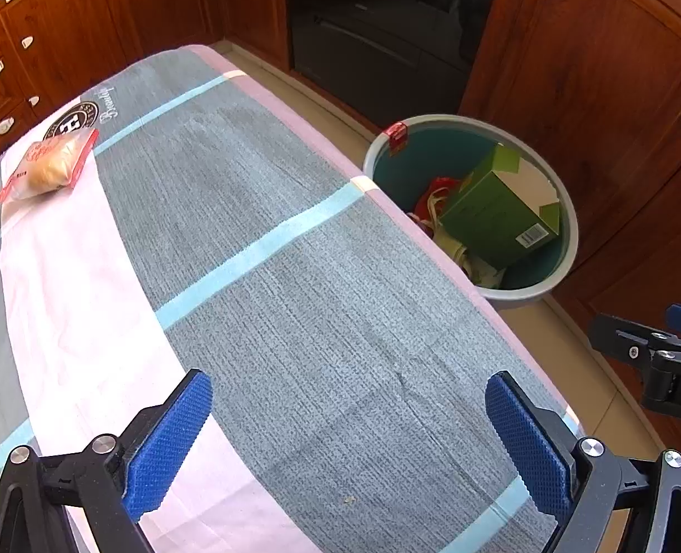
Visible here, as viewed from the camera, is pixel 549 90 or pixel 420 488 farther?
pixel 549 90

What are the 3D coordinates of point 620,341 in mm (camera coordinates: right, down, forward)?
(126, 29, 113)

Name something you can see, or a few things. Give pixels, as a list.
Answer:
- bread packet [50,165]

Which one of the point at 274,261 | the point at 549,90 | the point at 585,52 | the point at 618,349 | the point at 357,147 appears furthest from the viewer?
the point at 357,147

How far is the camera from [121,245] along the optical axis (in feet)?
0.676

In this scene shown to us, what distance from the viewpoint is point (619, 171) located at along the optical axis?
365mm

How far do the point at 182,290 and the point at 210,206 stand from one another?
0.211 ft

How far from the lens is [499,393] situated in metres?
0.098

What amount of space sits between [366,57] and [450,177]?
453mm

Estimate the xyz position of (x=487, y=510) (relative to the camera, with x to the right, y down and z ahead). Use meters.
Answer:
(0.078, 0.125, 0.139)

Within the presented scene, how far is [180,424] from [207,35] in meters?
1.484

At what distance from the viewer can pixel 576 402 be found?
60.7 cm

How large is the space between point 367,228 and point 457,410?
121 millimetres

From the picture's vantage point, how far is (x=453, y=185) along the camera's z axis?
42.5 centimetres

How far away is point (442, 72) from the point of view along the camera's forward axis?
21.19 inches

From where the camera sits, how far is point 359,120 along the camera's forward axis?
831 millimetres

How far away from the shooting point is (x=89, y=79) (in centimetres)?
83.7

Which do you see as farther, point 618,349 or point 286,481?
point 286,481
